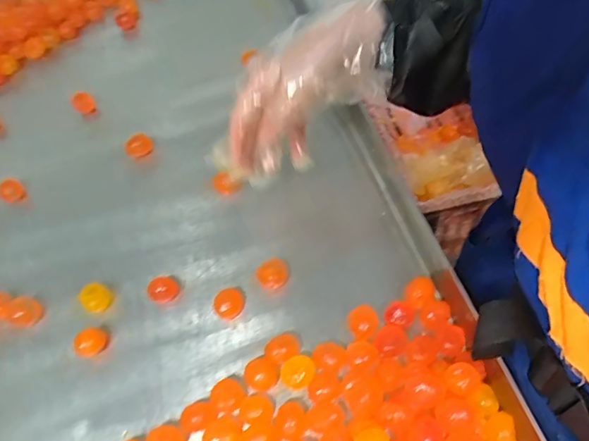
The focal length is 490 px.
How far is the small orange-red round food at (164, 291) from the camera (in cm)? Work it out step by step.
Endpoints: (146, 290), (180, 289)
Physical span ≈ 3.0 cm
Apparent span = √((180 - 146)² + (290 - 289)²) = 34 px
Depth = focal length × physical span / apparent span = 490 × 3.0 / 34 = 43.2 cm
